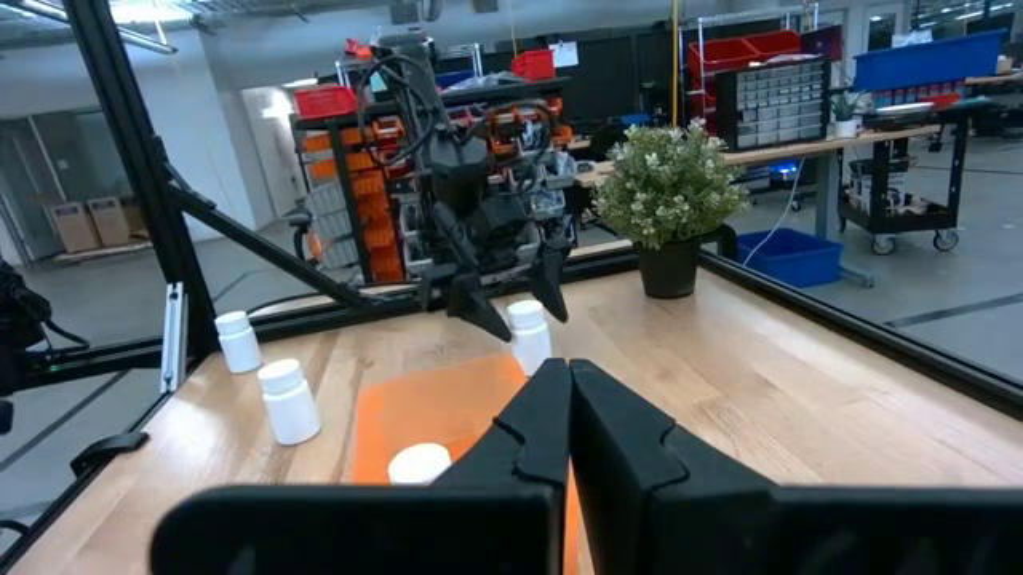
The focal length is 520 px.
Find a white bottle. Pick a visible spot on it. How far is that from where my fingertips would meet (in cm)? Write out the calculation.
Where the fingertips would meet: pixel (567, 379), depth ≈ 10.9 cm
White bottle: pixel (290, 400), depth ≈ 48.0 cm
Forward = object depth − fingertip depth = 48.0 − 10.9 = 37.1 cm
Right of the fingertips ≈ -22.2 cm
Down from the fingertips ≈ 8.2 cm
Distance = √(forward² + right² + down²) = √(37.1² + (-22.2)² + 8.2²) = 44.0 cm
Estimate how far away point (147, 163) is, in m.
0.651
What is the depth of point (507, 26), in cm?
464.8
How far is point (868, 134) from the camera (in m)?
3.017
